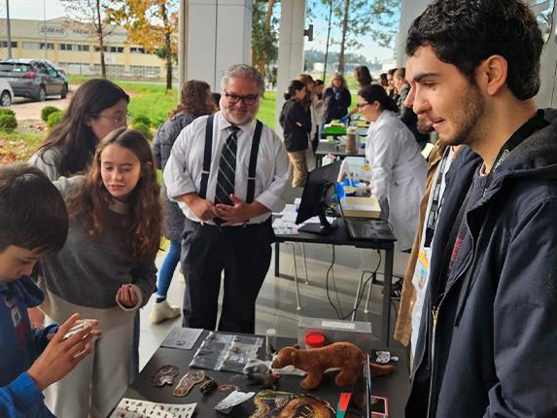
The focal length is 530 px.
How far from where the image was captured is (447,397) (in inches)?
39.2

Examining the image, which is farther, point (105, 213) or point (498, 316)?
point (105, 213)

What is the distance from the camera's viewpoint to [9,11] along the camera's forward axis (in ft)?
10.6

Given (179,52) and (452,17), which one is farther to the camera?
(179,52)

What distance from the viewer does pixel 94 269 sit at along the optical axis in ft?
6.13

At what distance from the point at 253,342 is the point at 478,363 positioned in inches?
38.3

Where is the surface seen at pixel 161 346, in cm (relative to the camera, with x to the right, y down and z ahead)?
(-39, 46, 174)

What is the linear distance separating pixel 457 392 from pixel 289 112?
737 centimetres

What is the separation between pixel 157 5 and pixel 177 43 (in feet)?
1.88

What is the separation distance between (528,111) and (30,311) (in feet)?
5.50

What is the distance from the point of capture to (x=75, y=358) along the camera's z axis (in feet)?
4.03

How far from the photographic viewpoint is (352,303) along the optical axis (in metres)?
4.10

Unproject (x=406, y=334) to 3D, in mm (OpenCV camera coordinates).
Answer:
(579, 569, 2414)

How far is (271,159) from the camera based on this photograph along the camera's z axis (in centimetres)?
269

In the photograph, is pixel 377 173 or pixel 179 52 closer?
pixel 377 173

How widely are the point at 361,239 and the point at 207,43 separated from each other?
132 inches

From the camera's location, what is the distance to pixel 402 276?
14.3ft

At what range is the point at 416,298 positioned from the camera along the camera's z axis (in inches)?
87.1

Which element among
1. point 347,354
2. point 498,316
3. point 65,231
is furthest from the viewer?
point 347,354

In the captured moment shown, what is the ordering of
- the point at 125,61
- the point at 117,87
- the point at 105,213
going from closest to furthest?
the point at 105,213, the point at 117,87, the point at 125,61

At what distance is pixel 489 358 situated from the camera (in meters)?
0.93

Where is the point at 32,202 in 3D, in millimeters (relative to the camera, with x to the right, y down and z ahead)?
(-556, -14, 1170)

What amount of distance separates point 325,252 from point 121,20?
2836mm
